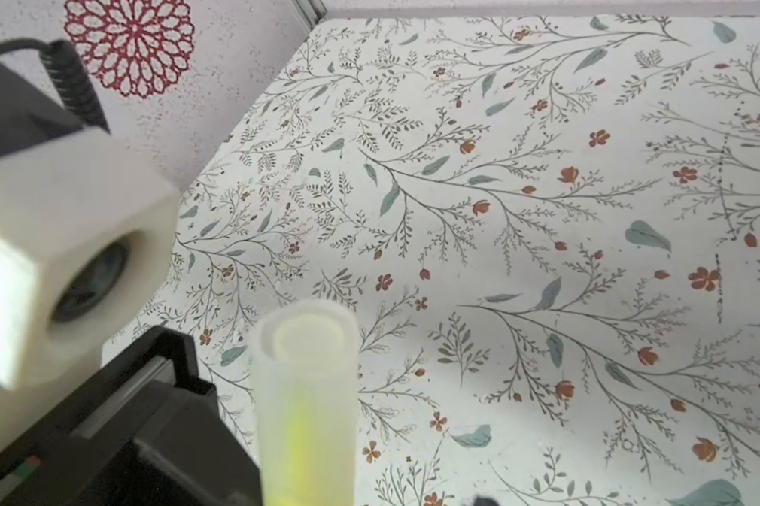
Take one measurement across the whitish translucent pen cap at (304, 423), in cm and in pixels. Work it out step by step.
Actual size: about 1.5 cm
Opposite edges: (257, 423), (356, 423)
Apparent size = 356 - 257 = 99 px
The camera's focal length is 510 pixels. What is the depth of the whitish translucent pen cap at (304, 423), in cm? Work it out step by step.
Distance = focal length * actual size / apparent size = 510 * 1.5 / 99 = 7.7 cm
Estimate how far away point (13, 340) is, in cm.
7.2
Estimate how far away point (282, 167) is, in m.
0.634
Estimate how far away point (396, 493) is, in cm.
34.8
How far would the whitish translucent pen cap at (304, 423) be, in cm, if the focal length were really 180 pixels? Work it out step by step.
Distance = focal length * actual size / apparent size = 180 * 1.5 / 99 = 2.7 cm
